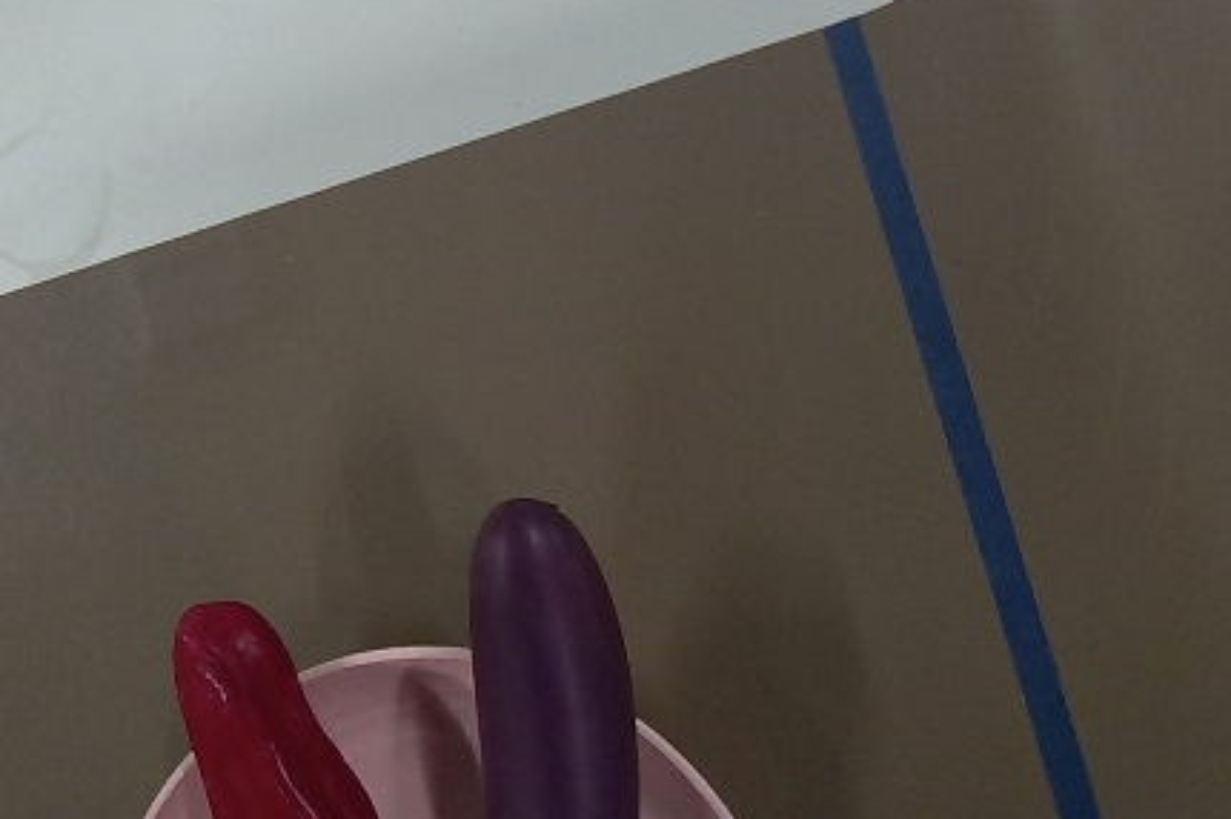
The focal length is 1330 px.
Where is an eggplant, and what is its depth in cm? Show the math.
Position in the image: (551, 671)
Opposite edges: (485, 801), (636, 801)
Apparent size = 636 - 485 = 151 px
Real size ≈ 3.8 cm
Distance from the camera = focal length · real size / apparent size = 1330 · 3.8 / 151 = 33.5 cm
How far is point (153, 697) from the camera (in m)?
0.422
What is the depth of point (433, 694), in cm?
38.7
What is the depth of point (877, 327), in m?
0.377
